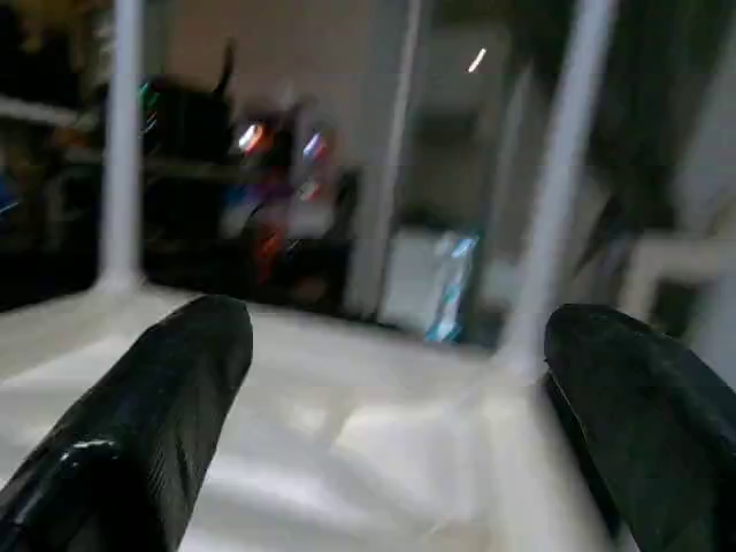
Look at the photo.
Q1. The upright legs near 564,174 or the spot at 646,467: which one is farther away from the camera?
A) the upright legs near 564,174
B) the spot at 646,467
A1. A

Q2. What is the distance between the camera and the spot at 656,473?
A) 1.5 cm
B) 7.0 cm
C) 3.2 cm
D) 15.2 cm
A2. B

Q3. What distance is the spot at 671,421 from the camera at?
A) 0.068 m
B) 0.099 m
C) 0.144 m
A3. A

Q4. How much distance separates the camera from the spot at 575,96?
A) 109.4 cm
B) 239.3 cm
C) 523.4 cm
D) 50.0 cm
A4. D

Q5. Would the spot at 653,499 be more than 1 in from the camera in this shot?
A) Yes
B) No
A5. A

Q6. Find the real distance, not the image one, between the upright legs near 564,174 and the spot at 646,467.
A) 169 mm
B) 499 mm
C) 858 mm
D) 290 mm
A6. B

